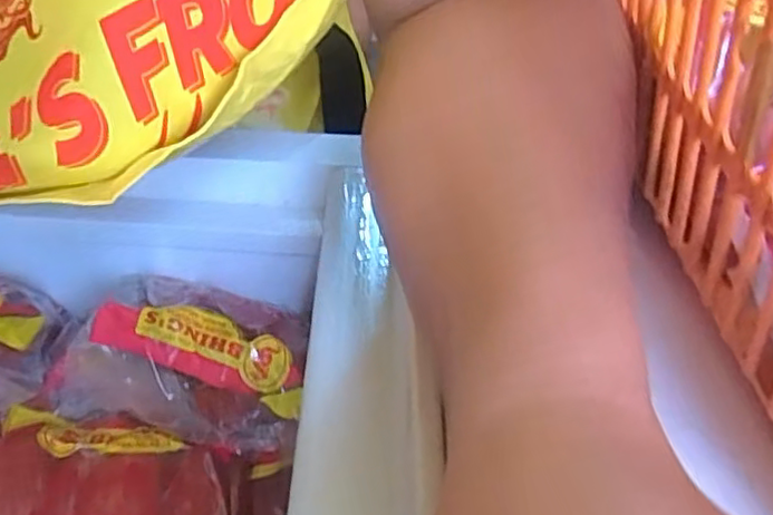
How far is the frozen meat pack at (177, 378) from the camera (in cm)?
34.8
